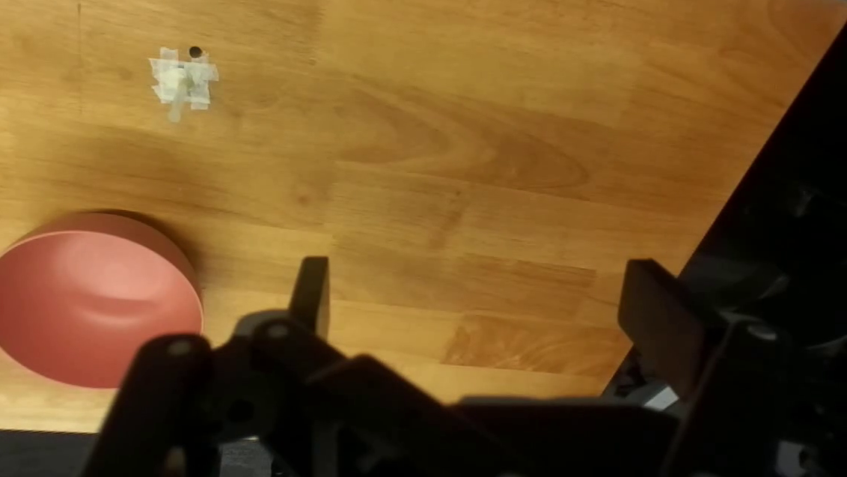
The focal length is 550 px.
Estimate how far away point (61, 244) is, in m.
0.47
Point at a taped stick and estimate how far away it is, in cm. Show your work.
Pixel: (181, 81)
Endpoints: (172, 49), (198, 109)
Size in the image = √((198 − 172)² + (109 − 49)²) = 65 px
Real size ≈ 4.8 cm
Distance from the camera = focal length × real size / size in the image = 550 × 4.8 / 65 = 40.6 cm
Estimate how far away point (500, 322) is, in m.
0.60
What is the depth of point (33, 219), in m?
0.47
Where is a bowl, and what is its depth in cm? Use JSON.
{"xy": [90, 298], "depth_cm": 50.8}
